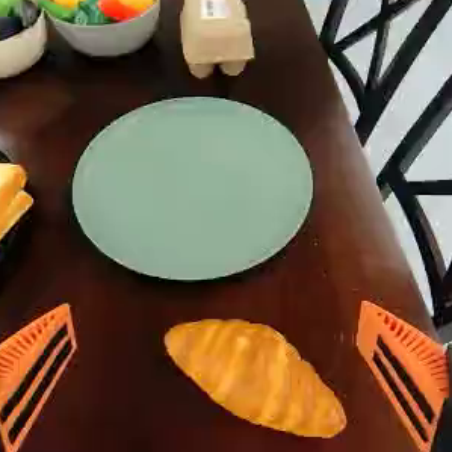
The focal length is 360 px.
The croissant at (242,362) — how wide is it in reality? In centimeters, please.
6.3 centimeters

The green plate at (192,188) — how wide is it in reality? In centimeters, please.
24.9 centimeters

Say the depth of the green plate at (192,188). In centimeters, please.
39.4 centimeters

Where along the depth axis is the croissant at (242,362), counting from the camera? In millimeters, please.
254 millimeters

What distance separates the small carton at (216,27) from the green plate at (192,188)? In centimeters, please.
23.0 centimeters

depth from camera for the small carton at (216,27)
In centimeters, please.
46.8 centimeters

